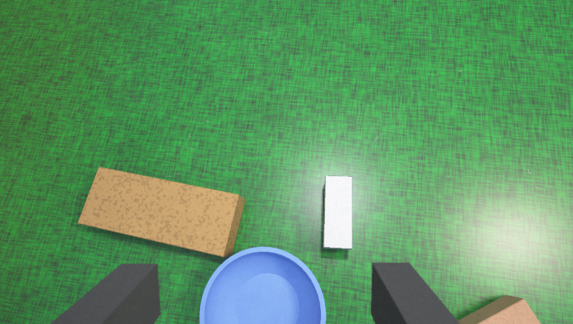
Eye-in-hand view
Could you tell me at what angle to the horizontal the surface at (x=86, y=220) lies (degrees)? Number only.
1

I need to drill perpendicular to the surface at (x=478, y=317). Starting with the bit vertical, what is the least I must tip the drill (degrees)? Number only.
90

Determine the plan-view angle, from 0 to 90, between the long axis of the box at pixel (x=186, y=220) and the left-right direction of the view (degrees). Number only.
12

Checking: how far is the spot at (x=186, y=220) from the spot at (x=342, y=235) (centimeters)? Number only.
15.5

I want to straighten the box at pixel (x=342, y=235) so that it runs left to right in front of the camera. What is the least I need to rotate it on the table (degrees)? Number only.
87

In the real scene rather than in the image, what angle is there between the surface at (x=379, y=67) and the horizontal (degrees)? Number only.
0

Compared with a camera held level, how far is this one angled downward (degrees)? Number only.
73

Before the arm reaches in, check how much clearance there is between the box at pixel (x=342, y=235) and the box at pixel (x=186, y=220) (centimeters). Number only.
8.6

